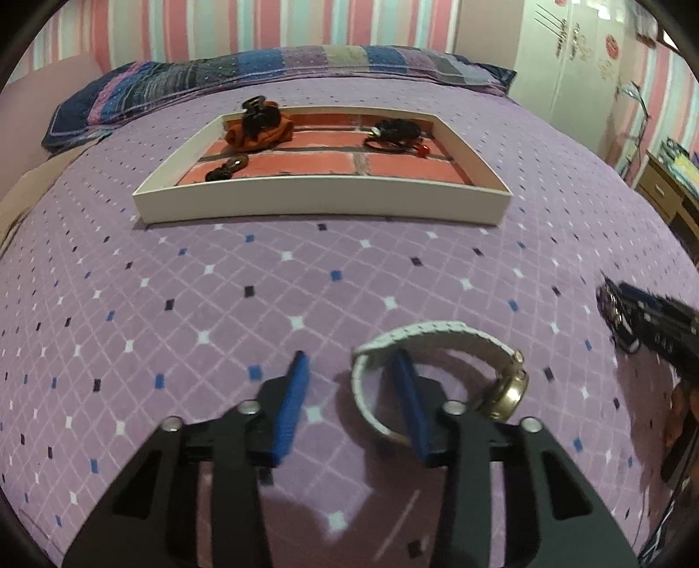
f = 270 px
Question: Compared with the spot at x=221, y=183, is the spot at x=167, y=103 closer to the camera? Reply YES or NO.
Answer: NO

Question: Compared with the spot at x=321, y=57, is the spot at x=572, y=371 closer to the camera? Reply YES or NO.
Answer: YES

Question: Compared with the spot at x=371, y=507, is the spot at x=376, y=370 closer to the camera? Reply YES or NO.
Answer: NO

